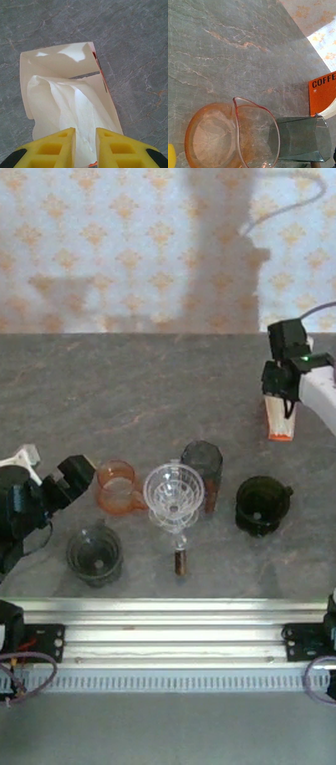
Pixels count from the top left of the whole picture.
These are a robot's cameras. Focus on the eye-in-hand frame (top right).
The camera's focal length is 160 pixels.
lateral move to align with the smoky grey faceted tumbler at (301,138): 3.3 in to the right
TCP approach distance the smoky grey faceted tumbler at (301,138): 6.0 in
